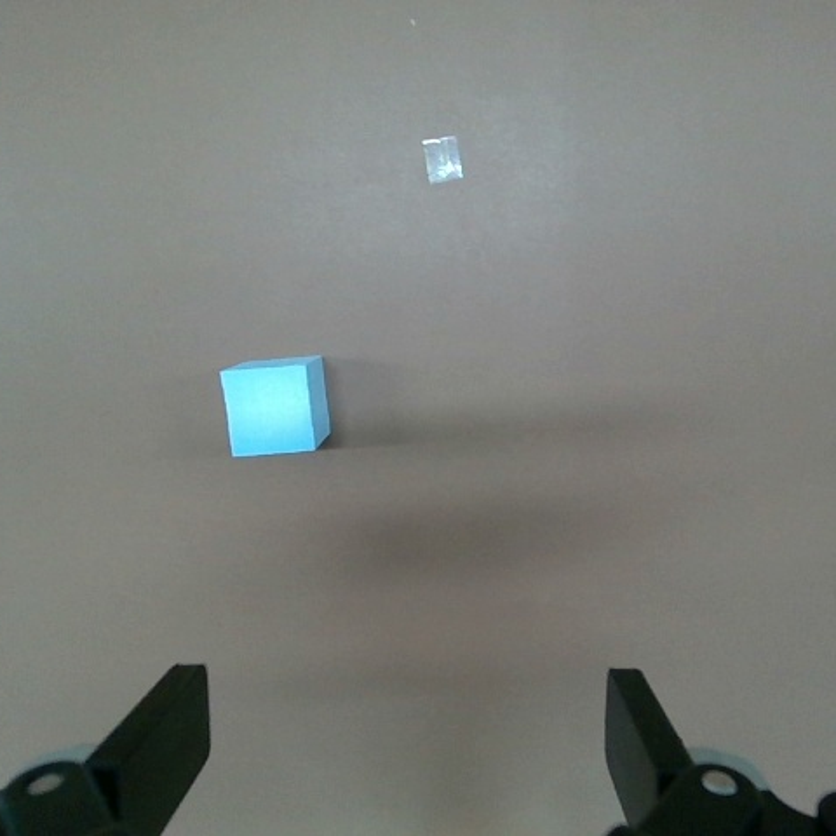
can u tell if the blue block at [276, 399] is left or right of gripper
Left.

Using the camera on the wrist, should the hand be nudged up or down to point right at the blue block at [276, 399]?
Up.

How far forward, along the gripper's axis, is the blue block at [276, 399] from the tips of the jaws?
287 millimetres.

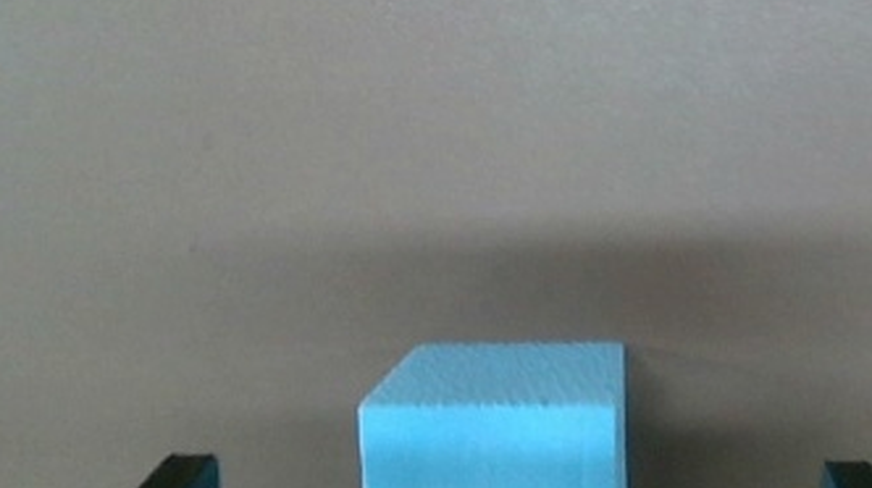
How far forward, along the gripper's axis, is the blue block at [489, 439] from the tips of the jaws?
38 millimetres.

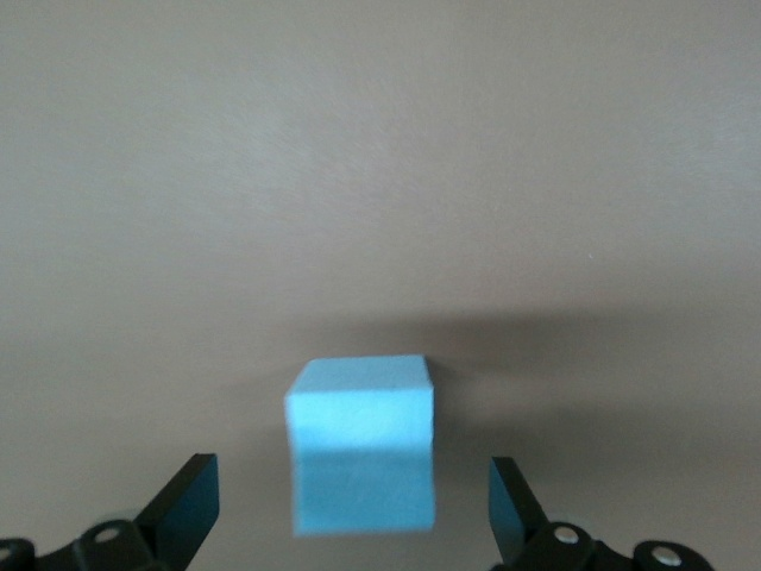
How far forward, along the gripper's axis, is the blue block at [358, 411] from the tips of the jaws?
12 millimetres.

